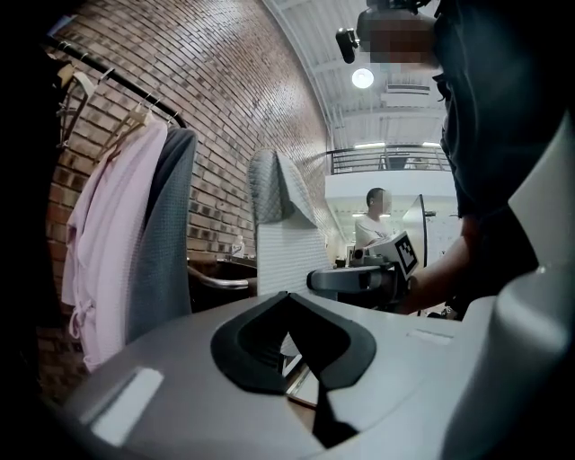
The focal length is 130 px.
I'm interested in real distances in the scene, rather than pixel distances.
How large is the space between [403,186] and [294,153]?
8.345ft

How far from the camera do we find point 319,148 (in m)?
2.748

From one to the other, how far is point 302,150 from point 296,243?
6.771ft

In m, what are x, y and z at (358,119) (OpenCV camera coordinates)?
(2.370, -3.677, 3.499)

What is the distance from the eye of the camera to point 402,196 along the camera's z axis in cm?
238.2

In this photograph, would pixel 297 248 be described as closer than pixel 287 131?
Yes

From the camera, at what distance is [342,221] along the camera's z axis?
4.794m

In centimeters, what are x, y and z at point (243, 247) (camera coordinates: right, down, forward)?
(-26.0, 10.6, 77.4)

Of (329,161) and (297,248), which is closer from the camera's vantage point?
(297,248)

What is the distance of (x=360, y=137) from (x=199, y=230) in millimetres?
5586

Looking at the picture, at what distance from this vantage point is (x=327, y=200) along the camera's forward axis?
10.751 feet

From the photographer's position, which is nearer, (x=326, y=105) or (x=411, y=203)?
(x=411, y=203)

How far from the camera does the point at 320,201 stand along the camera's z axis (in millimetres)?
2734

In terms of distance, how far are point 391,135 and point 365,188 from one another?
318.6 centimetres

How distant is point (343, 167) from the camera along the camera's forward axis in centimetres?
319.0

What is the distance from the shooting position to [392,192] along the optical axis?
96.23 inches

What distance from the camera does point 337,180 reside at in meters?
3.035

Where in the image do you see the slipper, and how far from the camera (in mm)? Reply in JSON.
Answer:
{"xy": [286, 238], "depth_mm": 163}
